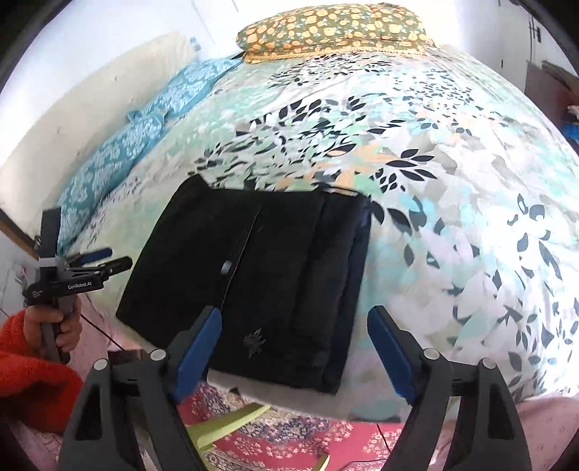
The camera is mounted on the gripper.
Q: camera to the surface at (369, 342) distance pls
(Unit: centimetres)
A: Estimated at 17.9 centimetres.
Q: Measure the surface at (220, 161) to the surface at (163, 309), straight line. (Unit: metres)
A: Looks like 0.330 metres.
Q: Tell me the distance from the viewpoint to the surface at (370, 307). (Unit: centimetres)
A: Depth: 19.6 centimetres.
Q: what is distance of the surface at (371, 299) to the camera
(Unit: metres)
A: Looks like 0.200 metres.
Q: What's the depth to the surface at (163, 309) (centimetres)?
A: Roughly 25.9 centimetres.
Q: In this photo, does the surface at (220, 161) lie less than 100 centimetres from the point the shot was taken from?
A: yes
